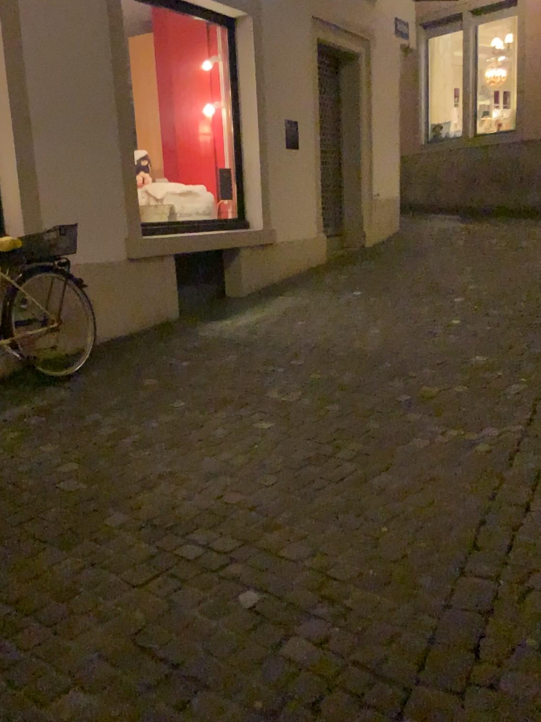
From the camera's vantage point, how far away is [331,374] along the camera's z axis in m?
4.56

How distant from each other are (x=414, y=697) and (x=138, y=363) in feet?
11.1

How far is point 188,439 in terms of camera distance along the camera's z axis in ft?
12.0

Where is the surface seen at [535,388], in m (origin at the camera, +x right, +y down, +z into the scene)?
(1.44, 0.15, 4.13)

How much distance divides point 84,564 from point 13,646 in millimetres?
448

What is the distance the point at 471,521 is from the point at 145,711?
140 cm

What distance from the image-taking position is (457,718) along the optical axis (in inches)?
72.6

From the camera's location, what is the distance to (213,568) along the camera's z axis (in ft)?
8.36

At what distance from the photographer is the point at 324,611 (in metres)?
2.30

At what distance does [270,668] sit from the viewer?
2.06 metres

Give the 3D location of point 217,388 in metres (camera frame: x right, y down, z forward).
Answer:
(-0.31, 0.16, 4.38)

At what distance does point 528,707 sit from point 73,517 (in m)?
1.77

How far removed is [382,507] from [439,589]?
1.89 feet

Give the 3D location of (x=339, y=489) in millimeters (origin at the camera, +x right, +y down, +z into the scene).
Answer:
(280, 523, 3084)

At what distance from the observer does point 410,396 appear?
4130 millimetres

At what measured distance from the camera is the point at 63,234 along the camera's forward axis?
16.0ft

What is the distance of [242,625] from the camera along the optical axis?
88.4 inches
